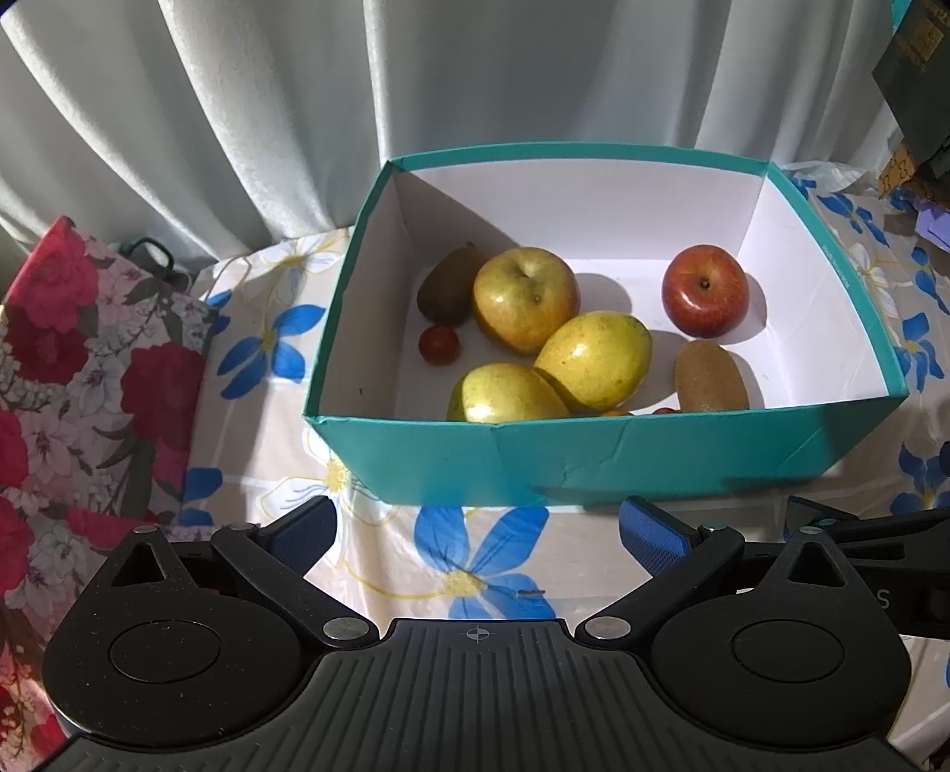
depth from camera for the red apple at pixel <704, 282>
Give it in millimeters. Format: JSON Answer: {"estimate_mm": 262}
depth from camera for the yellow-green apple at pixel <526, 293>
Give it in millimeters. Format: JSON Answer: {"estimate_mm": 260}
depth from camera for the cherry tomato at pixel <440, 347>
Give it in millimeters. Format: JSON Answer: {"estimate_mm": 296}
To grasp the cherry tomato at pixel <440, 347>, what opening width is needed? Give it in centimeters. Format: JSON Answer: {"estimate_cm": 2.9}
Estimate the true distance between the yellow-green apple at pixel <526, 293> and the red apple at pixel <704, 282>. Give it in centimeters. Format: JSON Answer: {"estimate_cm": 12.3}
